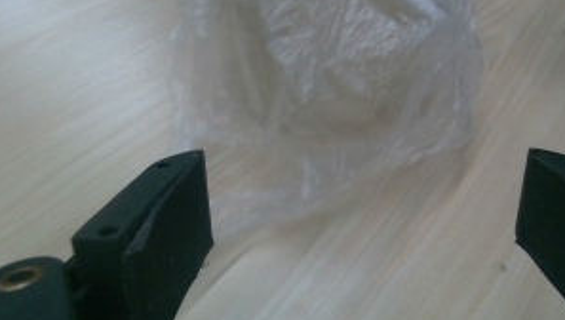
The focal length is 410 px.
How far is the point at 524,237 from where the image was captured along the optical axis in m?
0.089

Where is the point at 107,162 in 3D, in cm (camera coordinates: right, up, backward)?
(-10.1, -0.1, -25.2)

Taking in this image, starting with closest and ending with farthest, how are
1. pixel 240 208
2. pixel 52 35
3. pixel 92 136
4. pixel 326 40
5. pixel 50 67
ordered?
pixel 326 40 < pixel 240 208 < pixel 92 136 < pixel 50 67 < pixel 52 35

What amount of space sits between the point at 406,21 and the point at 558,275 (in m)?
0.121

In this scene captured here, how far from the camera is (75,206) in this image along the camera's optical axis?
232mm

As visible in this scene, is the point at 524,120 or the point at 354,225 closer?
the point at 354,225

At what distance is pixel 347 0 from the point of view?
0.559 ft

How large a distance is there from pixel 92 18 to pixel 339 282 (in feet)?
0.962

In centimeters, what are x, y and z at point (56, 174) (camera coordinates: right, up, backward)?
(-12.7, -0.8, -24.7)

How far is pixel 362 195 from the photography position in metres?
0.233

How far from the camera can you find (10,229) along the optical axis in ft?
0.735

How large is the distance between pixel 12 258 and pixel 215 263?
0.098 metres

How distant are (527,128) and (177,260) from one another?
0.870 feet

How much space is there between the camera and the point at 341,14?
0.171 meters

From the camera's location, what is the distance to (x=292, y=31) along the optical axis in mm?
177

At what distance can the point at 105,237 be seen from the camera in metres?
0.067

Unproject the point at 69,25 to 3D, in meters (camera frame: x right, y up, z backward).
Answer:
(-0.168, 0.107, -0.342)

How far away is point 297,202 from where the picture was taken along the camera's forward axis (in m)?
0.230

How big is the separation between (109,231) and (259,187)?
167 millimetres

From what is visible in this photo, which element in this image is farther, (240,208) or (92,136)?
(92,136)

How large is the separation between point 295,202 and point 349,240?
36mm

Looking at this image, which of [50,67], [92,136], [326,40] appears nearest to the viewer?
[326,40]

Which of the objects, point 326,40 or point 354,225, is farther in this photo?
point 354,225
